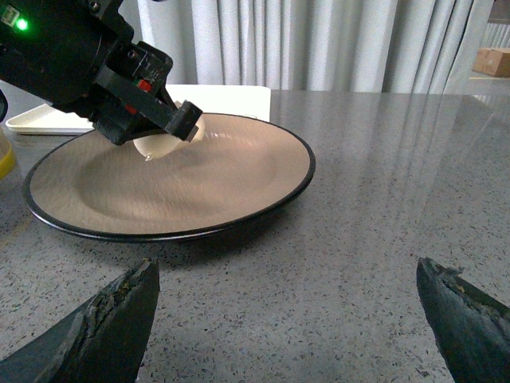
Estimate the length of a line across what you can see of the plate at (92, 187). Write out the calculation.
True size ≈ 20.6 cm
Opposite edges: (26, 202), (314, 158)
Size in pixels = sqrt((314 - 26)^2 + (202 - 158)^2) = 291 px
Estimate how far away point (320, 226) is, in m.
0.261
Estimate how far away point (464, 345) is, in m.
0.079
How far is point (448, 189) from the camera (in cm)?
32.0
